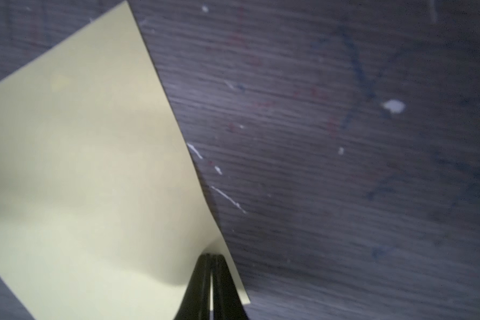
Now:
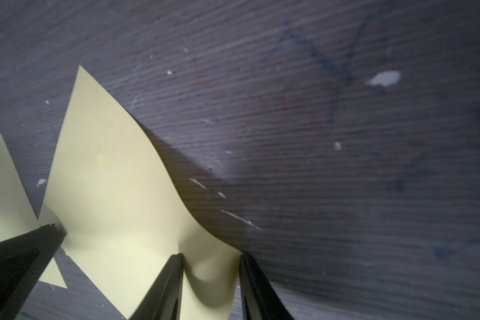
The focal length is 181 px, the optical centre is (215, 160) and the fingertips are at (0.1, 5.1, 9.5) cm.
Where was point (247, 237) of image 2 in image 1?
[230, 219]
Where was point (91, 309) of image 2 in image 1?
out of view
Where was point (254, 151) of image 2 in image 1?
[268, 133]
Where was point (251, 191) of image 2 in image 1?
[251, 173]
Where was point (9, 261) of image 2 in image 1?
out of view
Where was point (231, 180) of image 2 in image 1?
[233, 157]
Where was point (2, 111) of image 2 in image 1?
out of view
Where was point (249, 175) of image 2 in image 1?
[254, 156]
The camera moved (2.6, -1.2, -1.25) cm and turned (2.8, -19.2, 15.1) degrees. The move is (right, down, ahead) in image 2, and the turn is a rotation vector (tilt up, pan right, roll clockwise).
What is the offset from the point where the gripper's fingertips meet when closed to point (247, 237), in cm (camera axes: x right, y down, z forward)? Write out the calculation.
In image 1: (230, 219)
Lens distortion: small
Corrected for the turn = (230, 219) rotated by (-2.8, 19.2, -15.1) degrees = (314, 220)
Shift in x = 314 - 247 = 67 px
Pixels from centre = 314 - 215 = 99 px
Depth = (focal length * move right - pixels from centre * move ahead) / shift = (181 * 2.6 - 99 * (-1.25)) / 67 = (470.6 - (-123.75)) / 67 = 594.35 / 67 = 8.9 cm
Right of the camera ≈ 1.6 cm
Down from the camera ≈ 3.6 cm
From the fingertips = (right, down, depth) - fingertips = (1.6, 3.6, 8.9) - (0.1, 5.1, 9.5) = (1.5, -1.5, -0.6) cm
Between the fingers? maybe
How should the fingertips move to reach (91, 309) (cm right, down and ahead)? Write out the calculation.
In image 1: out of view, so can't triangulate
Estimated depth ≈ 17.0 cm
Right of the camera ≈ -11.8 cm
Down from the camera ≈ 13.1 cm
From the fingertips = (right, down, depth) - fingertips = (-11.8, 13.1, 17.0) - (0.1, 5.1, 9.5) = (-11.9, 8.0, 7.5) cm
Between the fingers? no
